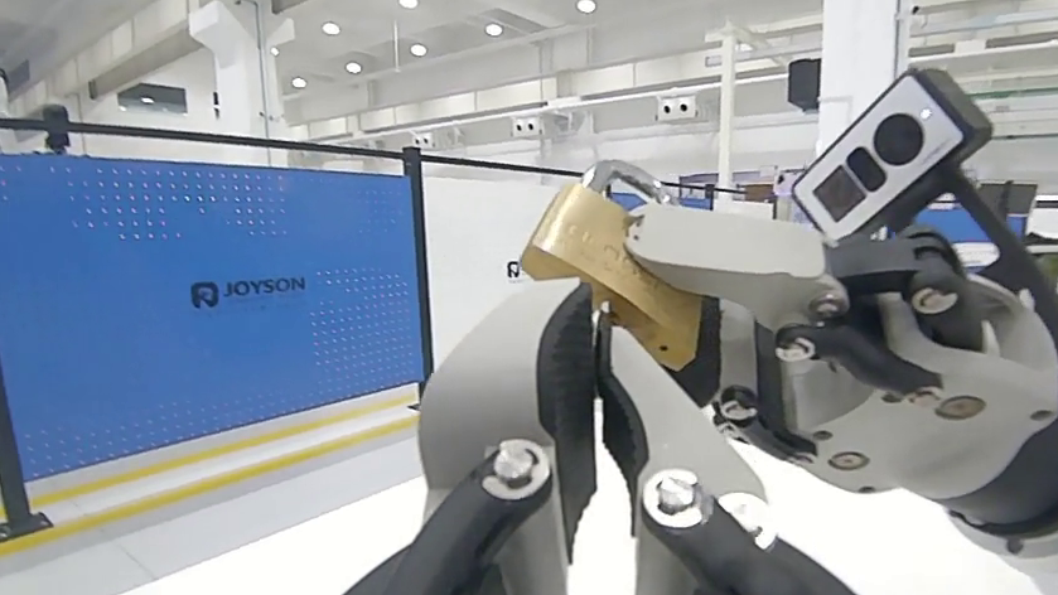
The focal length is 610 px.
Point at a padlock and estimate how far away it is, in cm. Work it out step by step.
Location: (600, 255)
Edge pixels: (541, 218), (700, 323)
Size in the image = √((700 - 541)² + (323 - 218)²) = 191 px
True size ≈ 4.6 cm
Distance from the camera = focal length × true size / size in the image = 610 × 4.6 / 191 = 14.7 cm
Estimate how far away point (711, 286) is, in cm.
14.4
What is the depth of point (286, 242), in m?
2.177
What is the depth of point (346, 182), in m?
2.350
